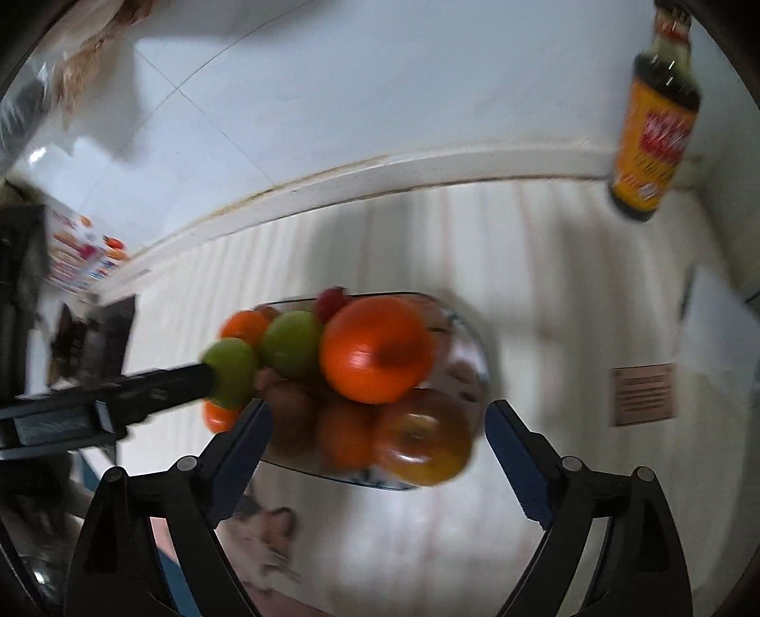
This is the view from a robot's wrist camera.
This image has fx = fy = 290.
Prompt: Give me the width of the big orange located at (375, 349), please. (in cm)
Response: Roughly 8.1 centimeters

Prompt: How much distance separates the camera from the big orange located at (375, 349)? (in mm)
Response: Roughly 177 millimeters

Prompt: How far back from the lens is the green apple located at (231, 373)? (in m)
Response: Roughly 0.202 meters

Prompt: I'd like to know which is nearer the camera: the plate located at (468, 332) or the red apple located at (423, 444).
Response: The red apple

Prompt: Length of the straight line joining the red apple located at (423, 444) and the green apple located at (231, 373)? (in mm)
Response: Roughly 150 millimeters

